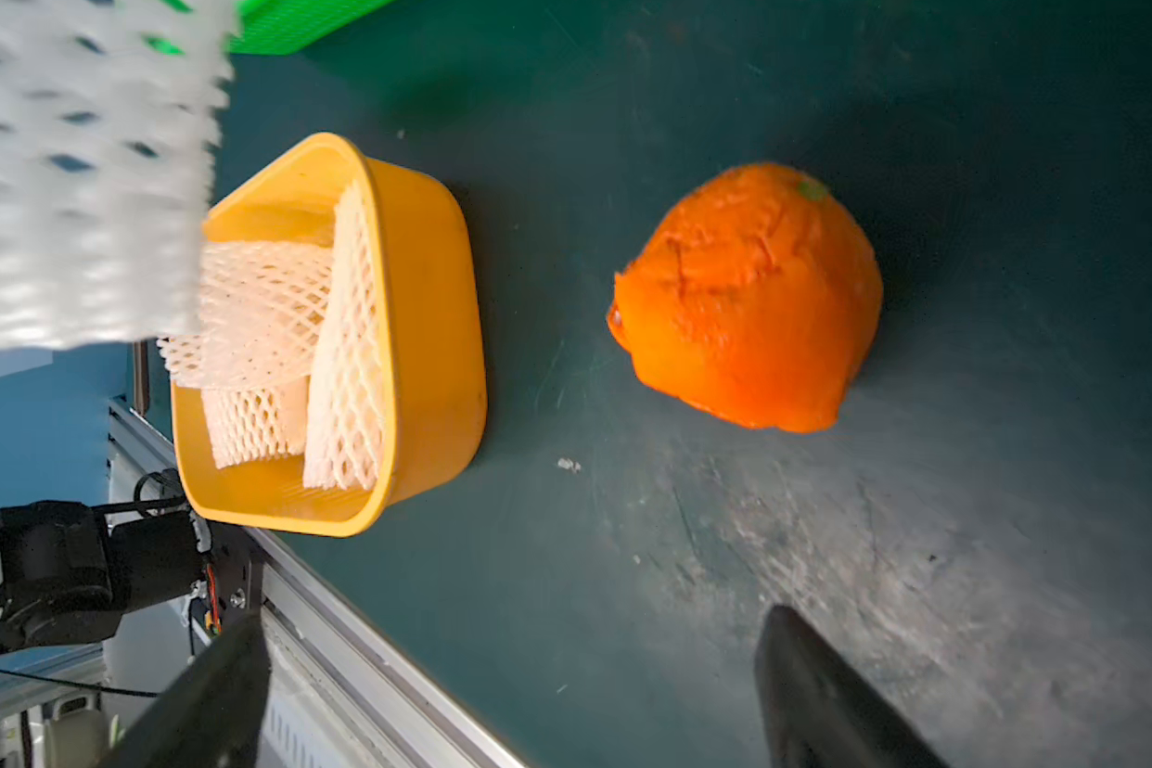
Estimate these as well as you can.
Q1. Depth estimate for the yellow tray seen at (284, 205), please. Report lengths in cm.
A1. 34.4 cm.

Q2. What width must the gripper clear to close on the orange seen at (748, 294)? Report lengths in cm.
A2. 5.9 cm.

Q3. If I'm looking through this camera, how far away is the orange seen at (748, 294)? Report lengths in cm.
A3. 14.8 cm.

